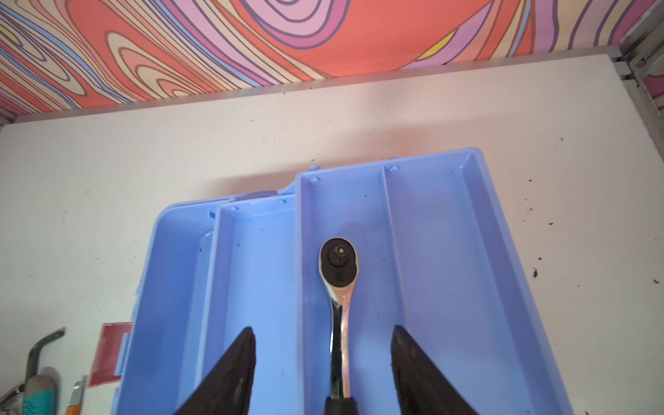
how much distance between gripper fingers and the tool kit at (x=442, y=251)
4.1 in
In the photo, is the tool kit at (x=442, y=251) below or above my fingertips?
above
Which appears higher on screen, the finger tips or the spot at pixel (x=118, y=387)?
the finger tips
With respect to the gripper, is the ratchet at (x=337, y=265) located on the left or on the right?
right
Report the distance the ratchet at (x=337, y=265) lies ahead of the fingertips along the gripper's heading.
2.0 in
